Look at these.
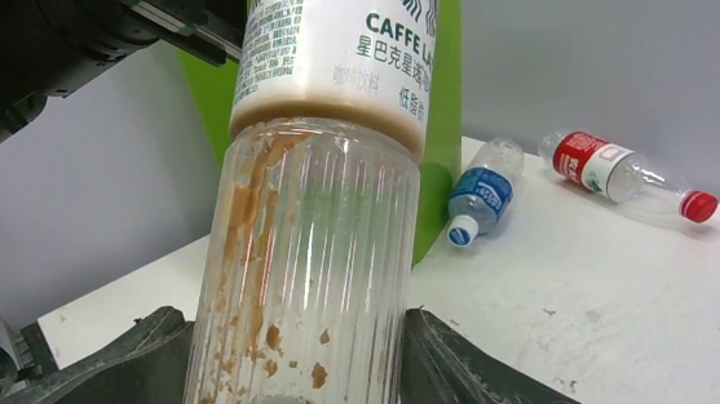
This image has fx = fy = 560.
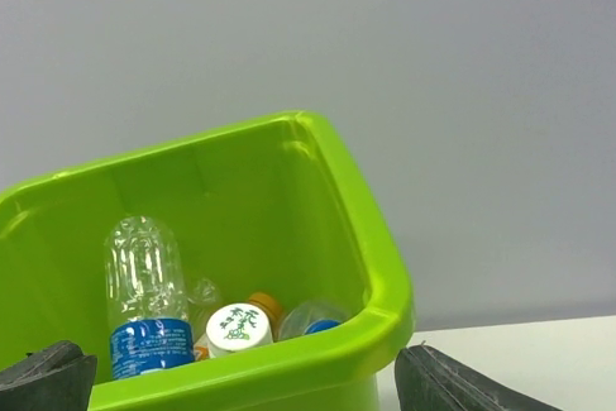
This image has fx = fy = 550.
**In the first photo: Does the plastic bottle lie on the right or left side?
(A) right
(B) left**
A

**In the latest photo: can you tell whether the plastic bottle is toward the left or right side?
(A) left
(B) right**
A

